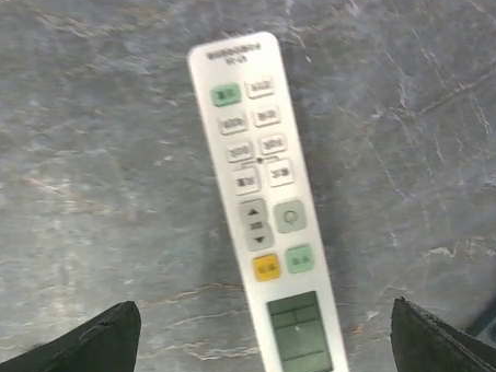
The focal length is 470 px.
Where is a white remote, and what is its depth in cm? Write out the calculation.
Pixel: (237, 65)
Endpoints: (229, 225), (313, 205)
Span in pixels = sqrt((313 - 229)**2 + (225 - 205)**2) = 86 px
Actual span ~ 3.5 cm
Depth = focal length * actual span / span in pixels = 470 * 3.5 / 86 = 19.1 cm
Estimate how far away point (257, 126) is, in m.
0.185
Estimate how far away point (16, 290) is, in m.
0.207
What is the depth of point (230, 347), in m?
0.220
